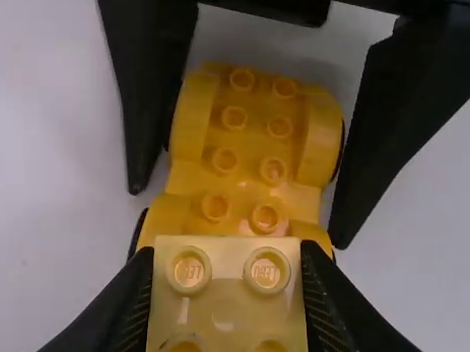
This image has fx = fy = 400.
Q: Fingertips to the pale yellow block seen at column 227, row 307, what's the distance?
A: 0.6 in
